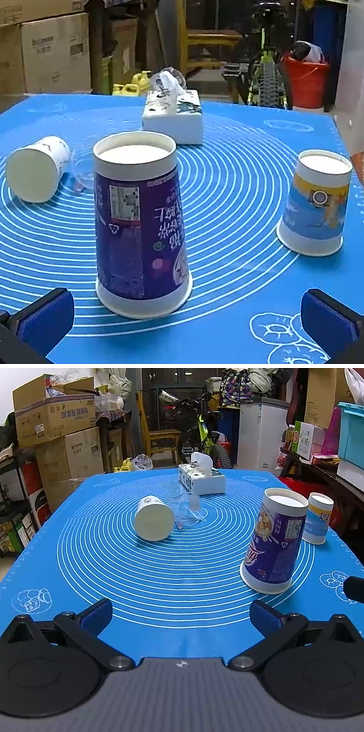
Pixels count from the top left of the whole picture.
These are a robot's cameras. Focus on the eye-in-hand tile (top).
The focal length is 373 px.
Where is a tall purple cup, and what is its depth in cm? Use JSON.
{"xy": [140, 231], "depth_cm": 24.1}
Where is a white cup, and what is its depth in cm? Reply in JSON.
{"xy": [38, 169], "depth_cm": 39.1}
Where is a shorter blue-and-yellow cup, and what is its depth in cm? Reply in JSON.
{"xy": [316, 204], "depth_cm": 31.9}
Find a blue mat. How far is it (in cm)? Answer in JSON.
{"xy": [244, 355], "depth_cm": 24.7}
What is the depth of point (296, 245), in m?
0.343
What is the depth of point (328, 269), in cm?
32.4
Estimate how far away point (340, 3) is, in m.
1.781
